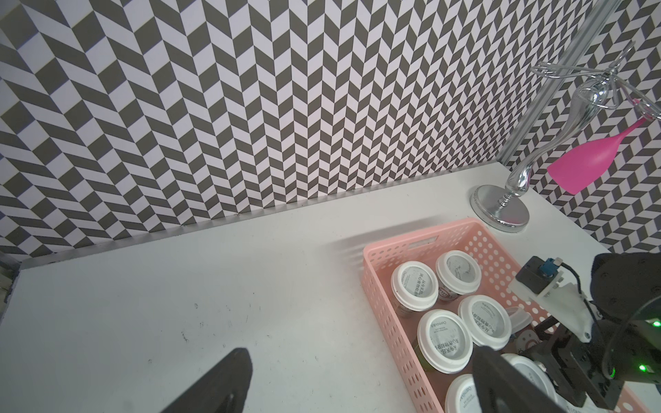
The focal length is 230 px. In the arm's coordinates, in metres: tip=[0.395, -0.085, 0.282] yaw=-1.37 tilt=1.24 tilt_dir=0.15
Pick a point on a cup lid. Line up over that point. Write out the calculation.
Cup lid: pixel (444, 336)
Spot straight below the gripper: below the image
Offset right in the image ≈ 0.156 m
Offset up in the image ≈ 0.081 m
Image right, in the arm's axes = (cos(yaw), sin(yaw)) = (cos(-1.37), sin(-1.37)) = (0.199, -0.980)
Image up, in the arm's axes = (-sin(yaw), cos(yaw)) = (0.980, 0.199)
Move = offset right × image right + offset up × image up = 0.156 × (0.199, -0.980) + 0.081 × (0.980, 0.199) = (0.110, -0.137) m
New position = tip + move = (0.395, -0.085) + (0.110, -0.137) = (0.505, -0.222) m
Length of the move = √(0.110² + (-0.137)²) = 0.176 m
Lined up before the move (within 0.02 m)? 0.176 ≥ 0.02, so no
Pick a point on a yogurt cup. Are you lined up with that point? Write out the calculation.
Yogurt cup: pixel (458, 268)
Spot straight below the gripper: below the image
Offset right in the image ≈ 0.208 m
Offset up in the image ≈ 0.182 m
Image right, in the arm's axes = (cos(yaw), sin(yaw)) = (cos(-1.37), sin(-1.37)) = (0.199, -0.980)
Image up, in the arm's axes = (-sin(yaw), cos(yaw)) = (0.980, 0.199)
Move = offset right × image right + offset up × image up = 0.208 × (0.199, -0.980) + 0.182 × (0.980, 0.199) = (0.220, -0.168) m
New position = tip + move = (0.395, -0.085) + (0.220, -0.168) = (0.615, -0.253) m
Length of the move = √(0.220² + (-0.168)²) = 0.277 m
Lined up (within 0.02 m)? 0.277 ≥ 0.02, so no
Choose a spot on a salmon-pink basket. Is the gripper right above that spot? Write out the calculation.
Salmon-pink basket: pixel (421, 245)
Spot straight below the gripper: below the image
Offset right in the image ≈ 0.169 m
Offset up in the image ≈ 0.242 m
Image right, in the arm's axes = (cos(yaw), sin(yaw)) = (cos(-1.37), sin(-1.37)) = (0.199, -0.980)
Image up, in the arm's axes = (-sin(yaw), cos(yaw)) = (0.980, 0.199)
Move = offset right × image right + offset up × image up = 0.169 × (0.199, -0.980) + 0.242 × (0.980, 0.199) = (0.271, -0.117) m
New position = tip + move = (0.395, -0.085) + (0.271, -0.117) = (0.666, -0.202) m
Length of the move = √(0.271² + (-0.117)²) = 0.295 m
Lined up (within 0.02 m)? 0.295 ≥ 0.02, so no
